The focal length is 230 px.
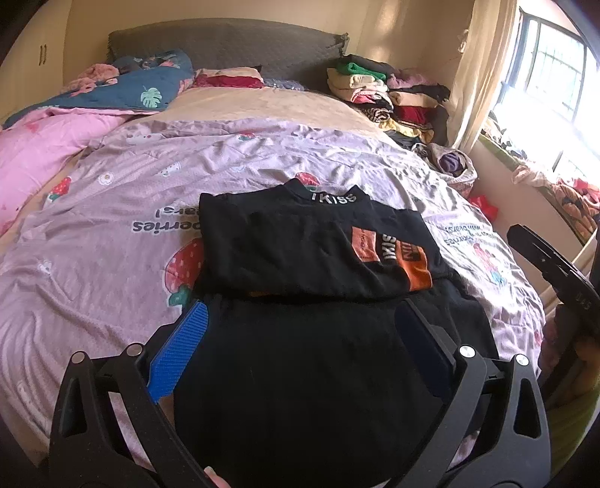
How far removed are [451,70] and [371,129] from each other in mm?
1496

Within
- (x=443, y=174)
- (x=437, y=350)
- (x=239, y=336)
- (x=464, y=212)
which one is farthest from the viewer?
(x=443, y=174)

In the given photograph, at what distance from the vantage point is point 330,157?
58.5 centimetres

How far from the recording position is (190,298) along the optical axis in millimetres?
227

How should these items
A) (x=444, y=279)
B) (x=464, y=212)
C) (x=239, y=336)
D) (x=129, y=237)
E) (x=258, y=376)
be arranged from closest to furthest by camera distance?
(x=258, y=376) → (x=239, y=336) → (x=129, y=237) → (x=444, y=279) → (x=464, y=212)

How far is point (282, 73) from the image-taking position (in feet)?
5.075

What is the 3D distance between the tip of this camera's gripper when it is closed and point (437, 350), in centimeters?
8.2

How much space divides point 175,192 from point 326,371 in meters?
0.340

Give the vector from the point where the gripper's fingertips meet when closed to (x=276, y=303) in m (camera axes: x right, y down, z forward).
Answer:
(-0.024, 0.034, 0.110)

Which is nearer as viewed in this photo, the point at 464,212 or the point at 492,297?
the point at 492,297

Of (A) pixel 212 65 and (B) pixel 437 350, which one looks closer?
(B) pixel 437 350

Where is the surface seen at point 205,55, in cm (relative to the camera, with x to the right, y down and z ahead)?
(-74.6, -145.5, 128.5)

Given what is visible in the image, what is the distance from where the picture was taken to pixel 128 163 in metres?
0.376

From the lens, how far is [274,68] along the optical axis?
4.940 ft

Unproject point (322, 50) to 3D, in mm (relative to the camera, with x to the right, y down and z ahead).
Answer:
(198, -1609, 1477)

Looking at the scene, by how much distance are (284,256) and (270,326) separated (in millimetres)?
87

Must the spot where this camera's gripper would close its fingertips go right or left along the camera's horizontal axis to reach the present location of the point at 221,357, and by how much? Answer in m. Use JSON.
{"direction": "left", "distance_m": 0.068}

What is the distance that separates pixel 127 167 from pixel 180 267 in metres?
0.303

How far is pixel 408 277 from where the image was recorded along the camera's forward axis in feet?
0.929

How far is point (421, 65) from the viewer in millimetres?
1725

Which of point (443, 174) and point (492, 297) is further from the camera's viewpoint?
point (443, 174)

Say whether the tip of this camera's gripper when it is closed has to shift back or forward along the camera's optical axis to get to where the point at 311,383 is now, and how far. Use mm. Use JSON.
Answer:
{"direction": "forward", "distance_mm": 49}

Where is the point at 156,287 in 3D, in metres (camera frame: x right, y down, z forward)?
(-0.164, 0.055, 0.224)

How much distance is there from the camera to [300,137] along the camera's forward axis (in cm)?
61.2

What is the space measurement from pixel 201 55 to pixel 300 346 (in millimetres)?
2041

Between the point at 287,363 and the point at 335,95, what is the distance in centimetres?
195.4

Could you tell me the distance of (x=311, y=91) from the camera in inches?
61.60
